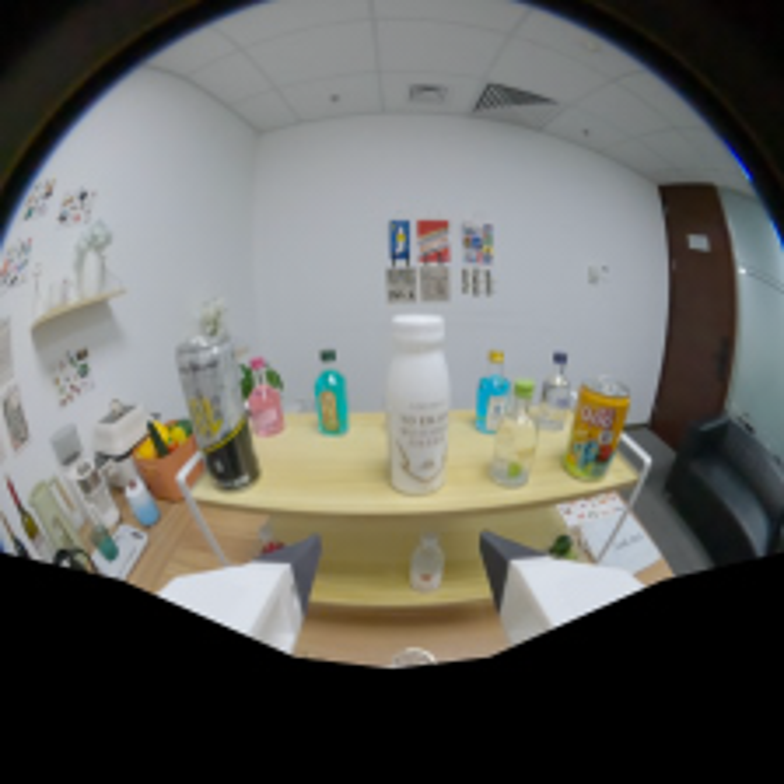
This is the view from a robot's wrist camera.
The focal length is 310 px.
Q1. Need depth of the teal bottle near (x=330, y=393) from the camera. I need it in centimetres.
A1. 34.2

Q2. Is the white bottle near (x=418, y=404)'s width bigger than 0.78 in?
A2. Yes

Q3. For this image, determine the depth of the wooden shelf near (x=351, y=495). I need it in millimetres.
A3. 262

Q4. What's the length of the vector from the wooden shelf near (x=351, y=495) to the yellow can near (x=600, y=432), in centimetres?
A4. 23.3

